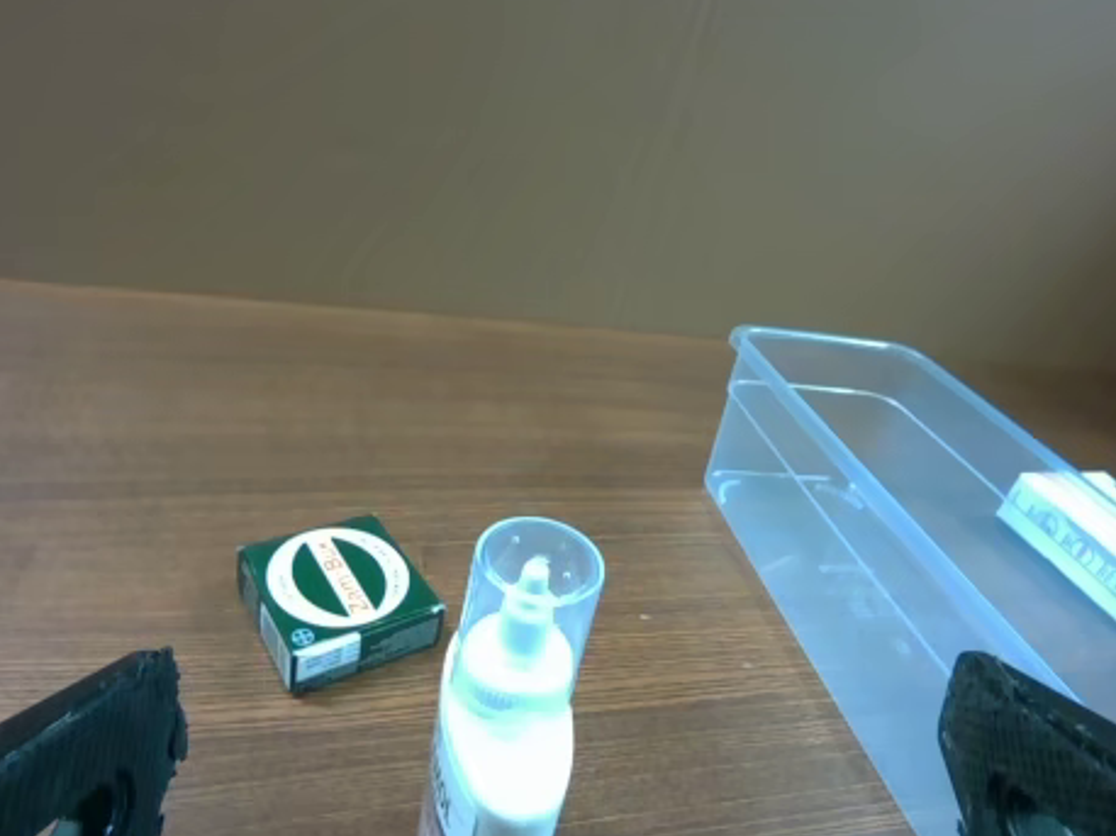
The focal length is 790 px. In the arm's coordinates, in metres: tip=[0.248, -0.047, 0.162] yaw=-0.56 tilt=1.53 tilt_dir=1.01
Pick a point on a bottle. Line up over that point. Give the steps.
Bottle: at (512, 688)
Spot straight below the gripper: below the image
Gap right in the image ≈ 0.003 m
Gap up in the image ≈ 0.056 m
Image right, in the arm's axes = (cos(yaw), sin(yaw)) = (cos(-0.56), sin(-0.56)) = (0.847, -0.531)
Image up, in the arm's axes = (-sin(yaw), cos(yaw)) = (0.531, 0.847)
Move = gap right · image right + gap up · image up = 0.003 · (0.847, -0.531) + 0.056 · (0.531, 0.847) = (0.032, 0.046) m
New position = tip + move = (0.248, -0.047) + (0.032, 0.046) = (0.280, -0.001) m
Distance to move = √(0.032² + 0.046²) = 0.056 m
Lined up before moving (within 0.02 m)? 0.056 ≥ 0.02, so no
